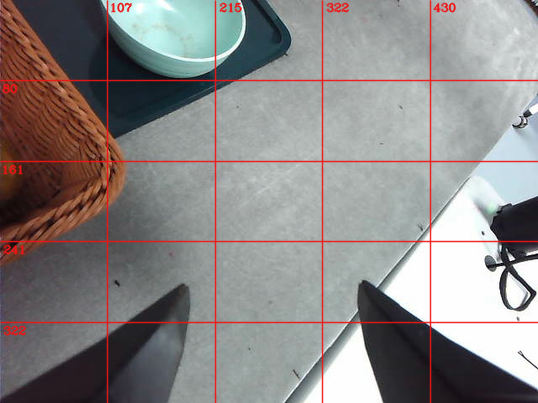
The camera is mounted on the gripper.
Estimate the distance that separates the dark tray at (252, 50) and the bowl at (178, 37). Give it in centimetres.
8 cm
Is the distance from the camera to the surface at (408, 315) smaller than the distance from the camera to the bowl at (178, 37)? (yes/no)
Yes
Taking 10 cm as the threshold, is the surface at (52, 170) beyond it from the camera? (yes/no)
Yes
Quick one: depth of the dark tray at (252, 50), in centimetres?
41 cm
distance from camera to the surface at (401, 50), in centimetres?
53 cm
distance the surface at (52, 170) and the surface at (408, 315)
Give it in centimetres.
27 cm
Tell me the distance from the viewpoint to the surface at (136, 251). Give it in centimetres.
29 cm
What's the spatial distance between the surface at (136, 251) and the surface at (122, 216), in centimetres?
3 cm
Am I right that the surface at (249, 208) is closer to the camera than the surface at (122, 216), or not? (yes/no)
No
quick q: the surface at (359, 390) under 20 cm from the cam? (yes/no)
No
